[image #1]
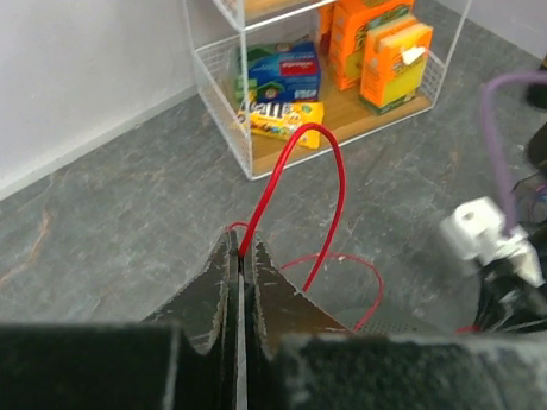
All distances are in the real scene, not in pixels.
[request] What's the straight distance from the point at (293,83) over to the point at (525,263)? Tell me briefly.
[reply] Estimated: 0.394m.
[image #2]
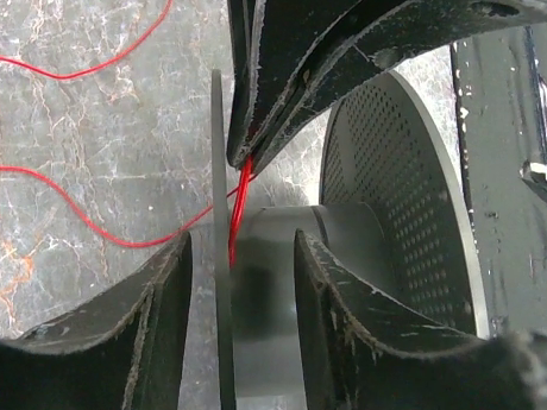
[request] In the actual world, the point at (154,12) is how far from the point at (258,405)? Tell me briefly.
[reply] Straight line: 0.290m.
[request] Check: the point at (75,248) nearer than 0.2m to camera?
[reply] No.
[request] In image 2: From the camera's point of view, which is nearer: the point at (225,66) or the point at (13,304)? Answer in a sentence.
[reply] Pretty sure it's the point at (13,304).
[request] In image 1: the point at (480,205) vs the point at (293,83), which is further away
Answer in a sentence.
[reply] My answer is the point at (293,83).
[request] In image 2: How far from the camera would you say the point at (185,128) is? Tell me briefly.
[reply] Roughly 0.330m from the viewpoint.
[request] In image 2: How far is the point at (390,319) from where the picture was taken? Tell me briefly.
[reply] 0.084m or so.
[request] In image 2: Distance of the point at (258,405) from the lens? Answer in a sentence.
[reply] I'd say 0.294m.
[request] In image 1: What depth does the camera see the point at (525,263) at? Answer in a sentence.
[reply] It's roughly 0.367m from the lens.
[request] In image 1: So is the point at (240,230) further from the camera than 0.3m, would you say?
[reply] Yes.
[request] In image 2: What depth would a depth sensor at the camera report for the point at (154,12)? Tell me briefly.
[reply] 0.348m or so.
